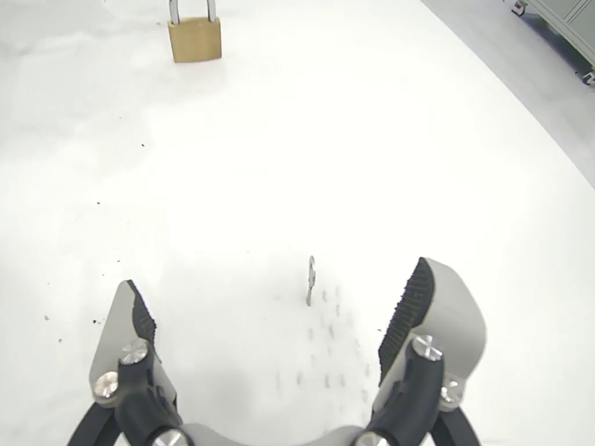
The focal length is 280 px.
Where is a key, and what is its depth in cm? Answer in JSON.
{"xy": [310, 279], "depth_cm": 18.4}
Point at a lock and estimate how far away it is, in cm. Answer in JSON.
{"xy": [196, 37], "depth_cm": 23.7}
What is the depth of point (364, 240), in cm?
20.2
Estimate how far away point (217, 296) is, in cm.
17.7
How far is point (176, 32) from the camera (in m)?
0.23
